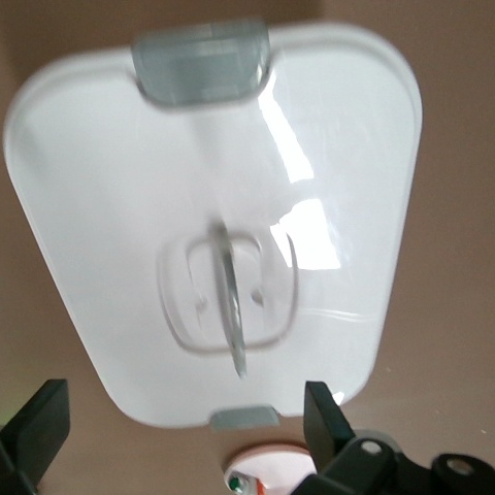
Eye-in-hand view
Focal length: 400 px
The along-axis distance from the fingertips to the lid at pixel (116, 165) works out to 6.6 cm.
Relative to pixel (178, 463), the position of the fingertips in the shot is higher.
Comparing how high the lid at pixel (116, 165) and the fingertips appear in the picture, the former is higher.
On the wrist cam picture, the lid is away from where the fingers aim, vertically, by 10.5 cm up.
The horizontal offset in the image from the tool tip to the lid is 4.3 cm to the left.
